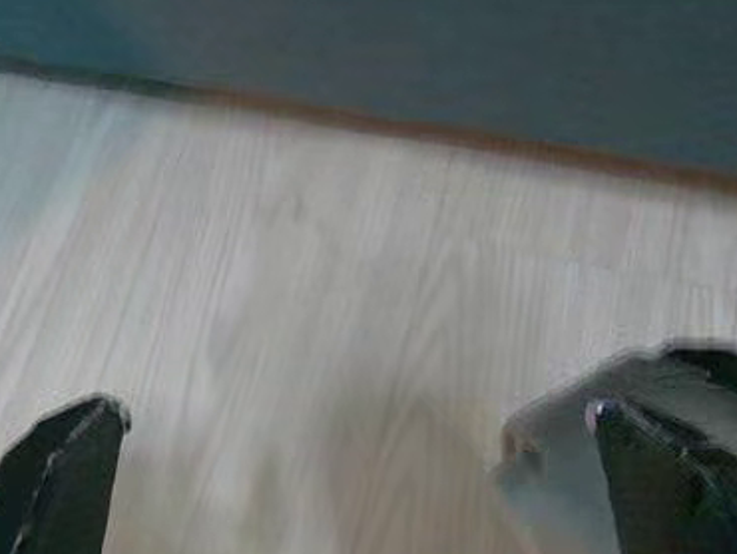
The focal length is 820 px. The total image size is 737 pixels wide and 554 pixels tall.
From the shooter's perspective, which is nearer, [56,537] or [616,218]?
[56,537]

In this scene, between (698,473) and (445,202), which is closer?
(698,473)

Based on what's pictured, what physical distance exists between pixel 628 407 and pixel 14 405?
20.68 inches

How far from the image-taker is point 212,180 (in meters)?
0.616

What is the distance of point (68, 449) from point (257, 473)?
0.444 meters

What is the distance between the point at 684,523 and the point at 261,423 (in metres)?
0.460

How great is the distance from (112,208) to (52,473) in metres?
0.561

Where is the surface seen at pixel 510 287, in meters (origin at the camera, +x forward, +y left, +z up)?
(0.558, -0.095, -0.008)

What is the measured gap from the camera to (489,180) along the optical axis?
593 mm

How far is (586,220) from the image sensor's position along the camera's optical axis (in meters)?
0.573

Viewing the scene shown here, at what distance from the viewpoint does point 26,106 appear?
66.2cm

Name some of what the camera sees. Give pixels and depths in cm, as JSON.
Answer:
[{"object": "wooden floor", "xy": [251, 313], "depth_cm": 56.9}]

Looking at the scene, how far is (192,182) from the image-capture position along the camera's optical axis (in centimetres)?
61.7

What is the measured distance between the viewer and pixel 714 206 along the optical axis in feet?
1.869

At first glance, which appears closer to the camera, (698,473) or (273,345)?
(698,473)

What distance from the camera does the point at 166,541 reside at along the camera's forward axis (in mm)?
506

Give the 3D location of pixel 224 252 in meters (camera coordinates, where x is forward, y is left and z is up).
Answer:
(0.590, 0.106, 0.018)

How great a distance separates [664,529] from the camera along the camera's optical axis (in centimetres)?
9.7
